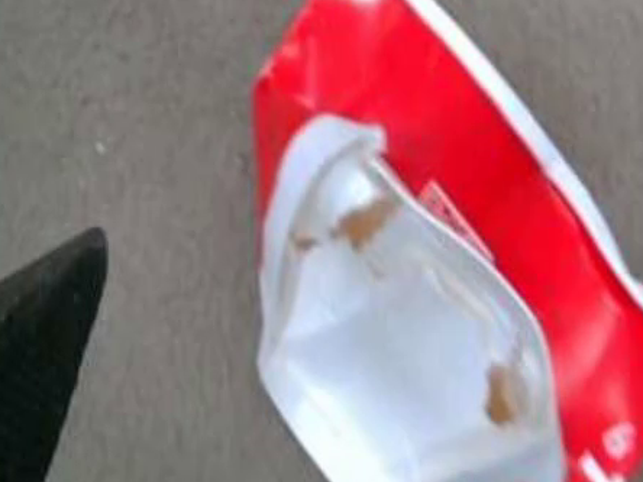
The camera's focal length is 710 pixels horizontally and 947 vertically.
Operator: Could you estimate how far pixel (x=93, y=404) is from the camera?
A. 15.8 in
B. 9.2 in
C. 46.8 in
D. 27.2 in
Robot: B. 9.2 in
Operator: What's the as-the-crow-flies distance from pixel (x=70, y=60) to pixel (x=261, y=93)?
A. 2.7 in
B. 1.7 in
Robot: A. 2.7 in
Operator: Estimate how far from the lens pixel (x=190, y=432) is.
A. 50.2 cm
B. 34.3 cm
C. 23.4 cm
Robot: C. 23.4 cm
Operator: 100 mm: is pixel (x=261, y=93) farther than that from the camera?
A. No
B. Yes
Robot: B. Yes
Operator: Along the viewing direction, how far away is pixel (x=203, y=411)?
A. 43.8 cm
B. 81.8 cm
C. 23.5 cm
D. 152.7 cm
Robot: C. 23.5 cm
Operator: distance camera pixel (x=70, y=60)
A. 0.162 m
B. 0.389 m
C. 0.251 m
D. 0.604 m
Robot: C. 0.251 m
